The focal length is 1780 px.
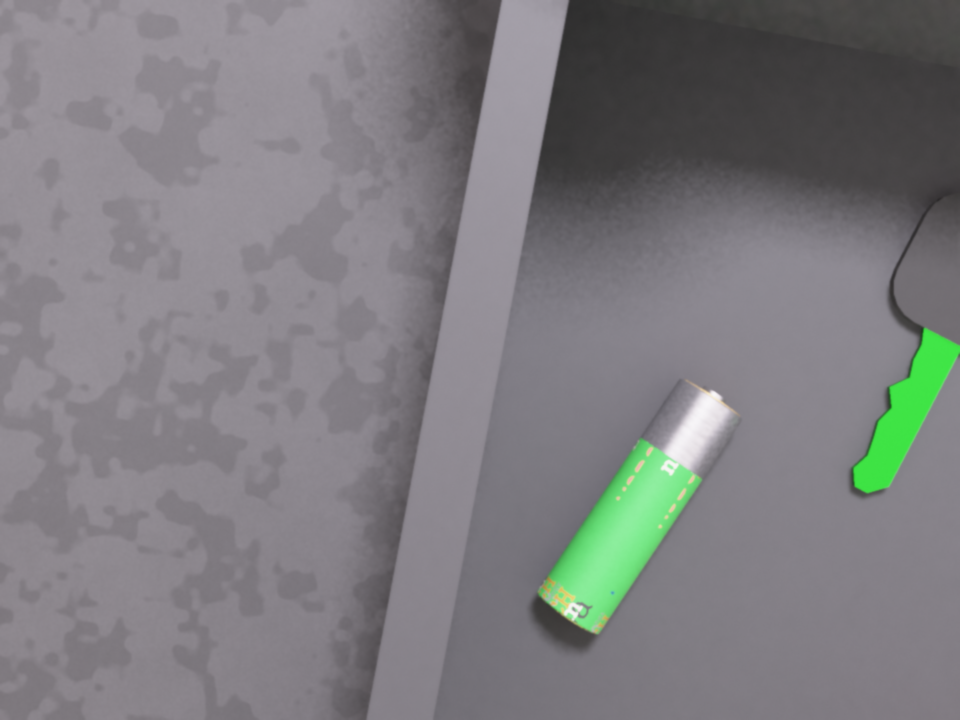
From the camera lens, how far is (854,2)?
12.18 inches

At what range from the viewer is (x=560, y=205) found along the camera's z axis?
1.143 feet

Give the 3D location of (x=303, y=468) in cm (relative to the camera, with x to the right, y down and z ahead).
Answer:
(-3.5, 2.1, 35.2)

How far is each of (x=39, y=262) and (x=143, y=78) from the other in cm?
4.2

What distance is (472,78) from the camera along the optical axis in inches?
13.83

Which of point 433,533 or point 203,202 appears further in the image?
point 203,202

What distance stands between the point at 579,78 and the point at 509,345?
54 millimetres

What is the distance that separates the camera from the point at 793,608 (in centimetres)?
34.9

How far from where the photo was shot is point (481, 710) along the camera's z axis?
0.350 metres

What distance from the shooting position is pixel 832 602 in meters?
0.349

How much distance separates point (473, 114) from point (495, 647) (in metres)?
0.105

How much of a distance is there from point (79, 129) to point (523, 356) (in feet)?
0.323

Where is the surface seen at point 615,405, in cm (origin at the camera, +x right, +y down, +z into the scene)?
(2.7, 0.9, 34.9)

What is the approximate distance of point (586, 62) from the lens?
0.348m

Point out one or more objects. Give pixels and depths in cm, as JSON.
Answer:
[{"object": "battery", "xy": [639, 505], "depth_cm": 33.5}]

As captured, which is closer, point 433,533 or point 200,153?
point 433,533

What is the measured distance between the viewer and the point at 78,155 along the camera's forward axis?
0.352m
